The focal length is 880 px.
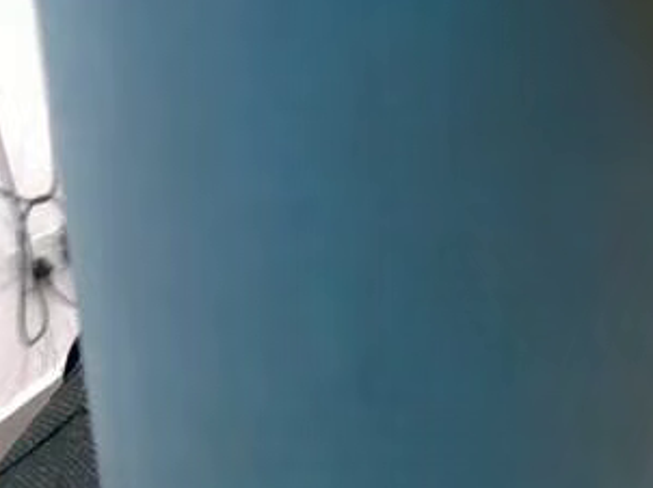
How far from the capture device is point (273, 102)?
4.4cm

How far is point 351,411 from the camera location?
0.051 metres

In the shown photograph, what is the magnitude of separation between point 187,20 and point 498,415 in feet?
0.090

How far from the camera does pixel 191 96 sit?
0.147 ft

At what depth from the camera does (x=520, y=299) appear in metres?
0.047

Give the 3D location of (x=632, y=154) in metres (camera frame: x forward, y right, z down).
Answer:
(0.044, 0.015, -0.004)

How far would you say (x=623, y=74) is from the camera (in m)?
0.042

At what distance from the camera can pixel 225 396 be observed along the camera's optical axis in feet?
0.173

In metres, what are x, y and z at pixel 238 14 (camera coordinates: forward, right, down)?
(0.042, -0.004, -0.011)

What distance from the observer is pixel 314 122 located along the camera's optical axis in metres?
0.044

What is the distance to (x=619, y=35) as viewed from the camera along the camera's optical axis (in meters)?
0.041

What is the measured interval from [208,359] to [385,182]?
1.6 cm

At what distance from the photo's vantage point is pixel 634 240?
0.046 meters

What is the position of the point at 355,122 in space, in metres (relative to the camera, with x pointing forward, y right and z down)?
(0.043, 0.001, -0.006)
